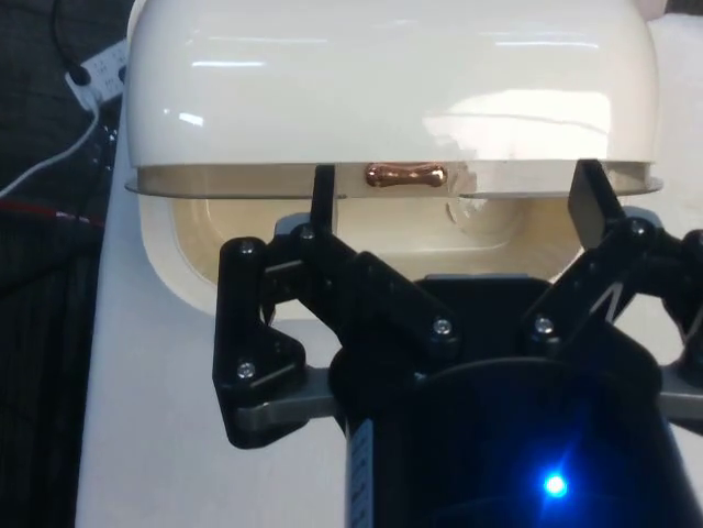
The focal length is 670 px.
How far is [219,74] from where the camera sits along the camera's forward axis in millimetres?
344

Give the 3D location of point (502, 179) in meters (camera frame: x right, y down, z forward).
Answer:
(0.081, -0.052, 0.361)

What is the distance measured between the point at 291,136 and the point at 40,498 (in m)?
1.404

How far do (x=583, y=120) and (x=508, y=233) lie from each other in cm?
28.3

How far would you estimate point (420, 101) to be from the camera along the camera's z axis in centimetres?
34.8

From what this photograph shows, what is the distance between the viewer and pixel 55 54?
4.423 ft

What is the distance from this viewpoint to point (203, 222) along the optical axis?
23.74 inches

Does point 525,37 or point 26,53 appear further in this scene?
point 26,53

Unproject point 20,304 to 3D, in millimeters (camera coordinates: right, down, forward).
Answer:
(-679, 58, 1374)

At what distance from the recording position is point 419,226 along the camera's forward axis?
0.634m

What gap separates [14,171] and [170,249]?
1.091 metres

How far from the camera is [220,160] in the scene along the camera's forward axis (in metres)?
0.348

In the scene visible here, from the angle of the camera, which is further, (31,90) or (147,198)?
(31,90)

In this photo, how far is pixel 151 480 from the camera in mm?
678

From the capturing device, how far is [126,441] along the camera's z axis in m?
0.669

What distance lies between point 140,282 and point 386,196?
0.358 m

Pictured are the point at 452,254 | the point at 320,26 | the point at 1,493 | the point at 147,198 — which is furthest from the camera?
the point at 1,493

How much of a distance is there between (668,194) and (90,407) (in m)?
0.592

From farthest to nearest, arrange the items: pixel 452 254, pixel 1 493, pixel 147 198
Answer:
1. pixel 1 493
2. pixel 452 254
3. pixel 147 198

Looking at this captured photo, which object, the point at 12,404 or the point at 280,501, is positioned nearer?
the point at 280,501

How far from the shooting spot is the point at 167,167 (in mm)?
359

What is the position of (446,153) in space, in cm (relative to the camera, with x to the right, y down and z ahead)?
(4.9, -6.4, 35.2)

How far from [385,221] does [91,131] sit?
37.51 inches
